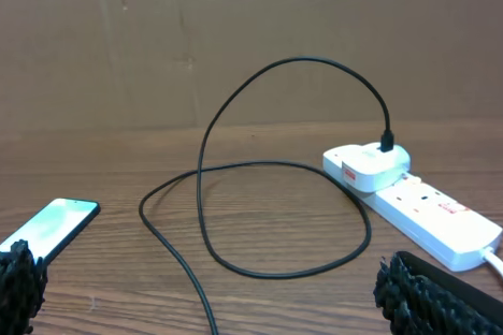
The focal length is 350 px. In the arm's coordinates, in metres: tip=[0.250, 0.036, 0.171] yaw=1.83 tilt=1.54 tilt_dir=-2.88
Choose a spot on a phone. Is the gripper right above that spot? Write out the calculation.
Phone: pixel (54, 227)
Where the gripper would land: below the image
Gap right in the image ~ -0.215 m
Gap up in the image ~ 0.250 m
Image right, in the arm's axes = (cos(yaw), sin(yaw)) = (cos(1.83), sin(1.83)) = (-0.256, 0.967)
Image up, in the arm's axes = (-sin(yaw), cos(yaw)) = (-0.967, -0.256)
Move = gap right * image right + gap up * image up = -0.215 * (-0.256, 0.967) + 0.250 * (-0.967, -0.256) = (-0.187, -0.272) m
Goal = tip + move = (0.250, 0.036) + (-0.187, -0.272) = (0.063, -0.236) m
Length of the move = sqrt((-0.187)**2 + (-0.272)**2) = 0.330 m
Lined up (within 0.02 m)? 0.330 >= 0.02, so no
